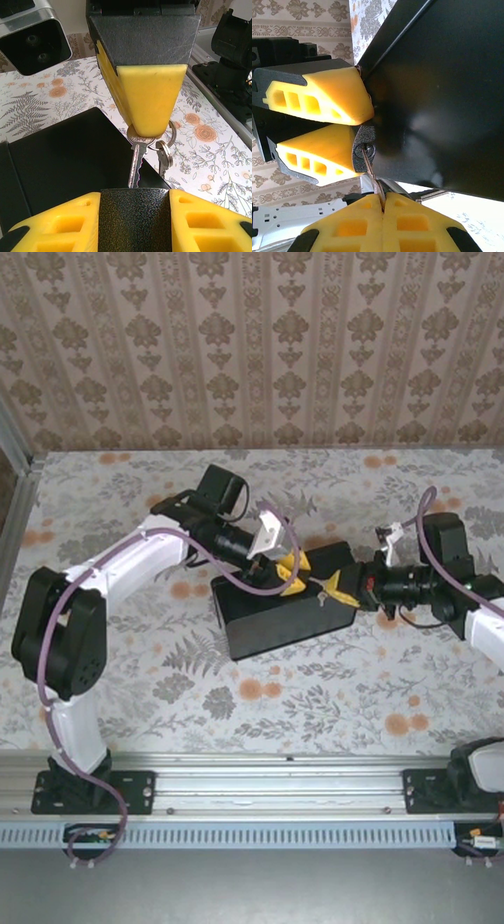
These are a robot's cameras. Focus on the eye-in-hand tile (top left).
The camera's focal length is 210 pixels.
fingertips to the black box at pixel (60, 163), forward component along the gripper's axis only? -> 1.5 inches.
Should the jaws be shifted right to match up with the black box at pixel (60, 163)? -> No.
